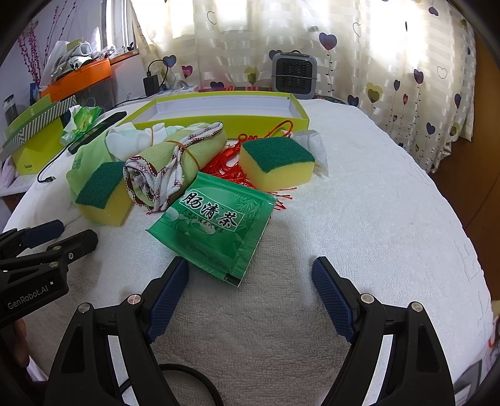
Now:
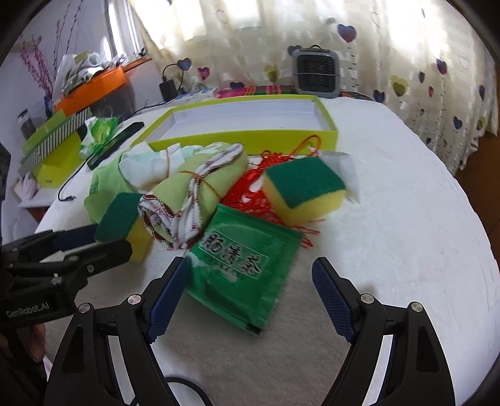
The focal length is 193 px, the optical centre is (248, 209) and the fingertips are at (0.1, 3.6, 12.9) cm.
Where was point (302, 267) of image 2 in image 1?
[277, 226]
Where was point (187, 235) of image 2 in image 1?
[169, 191]
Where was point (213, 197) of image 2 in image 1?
[194, 166]
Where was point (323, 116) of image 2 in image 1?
[297, 110]
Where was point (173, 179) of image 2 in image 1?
[159, 146]
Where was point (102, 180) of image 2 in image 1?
[86, 155]
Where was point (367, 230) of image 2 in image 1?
[336, 199]
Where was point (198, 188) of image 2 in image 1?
[181, 155]
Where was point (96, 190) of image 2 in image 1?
[79, 165]
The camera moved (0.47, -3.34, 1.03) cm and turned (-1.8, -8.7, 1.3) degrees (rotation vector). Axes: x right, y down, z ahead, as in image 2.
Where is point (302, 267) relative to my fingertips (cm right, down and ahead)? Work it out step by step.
Match in image 1: (277, 226)
Lens distortion: small
Corrected for the turn = (277, 226) rotated by (1.8, 8.7, -1.3) degrees = (308, 219)
Disparity in y = 219 - 267 = -48 px
Pixels from centre = 219 - 209 = 10 px
Depth = (focal length * move down - pixels from centre * move ahead) / disparity = (193 * (-3.34) - 10 * 1.03) / (-48) = (-644.62 - 10.3) / (-48) = -654.92 / (-48) = 13.6 cm
Right of the camera ~ 4.0 cm
Down from the camera ~ 4.3 cm
Offset = (right, down, depth) - fingertips = (4.0, 4.3, 13.6) - (0.1, 3.6, 12.9) = (3.9, 0.7, 0.7) cm
Between the fingers? maybe
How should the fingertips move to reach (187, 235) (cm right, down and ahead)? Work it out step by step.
Match in image 1: (169, 191)
Lens distortion: small
Corrected for the turn = (169, 191) rotated by (1.8, 8.7, -1.3) degrees = (201, 187)
Disparity in y = 187 - 235 = -48 px
Pixels from centre = 187 - 209 = -22 px
Depth = (focal length * move down - pixels from centre * move ahead) / disparity = (193 * (-3.34) - (-22) * 1.03) / (-48) = (-644.62 - (-22.66)) / (-48) = -621.96 / (-48) = 13.0 cm
Right of the camera ~ -4.3 cm
Down from the camera ~ 1.8 cm
Offset = (right, down, depth) - fingertips = (-4.3, 1.8, 13.0) - (0.1, 3.6, 12.9) = (-4.4, -1.8, 0.1) cm
Between the fingers? maybe
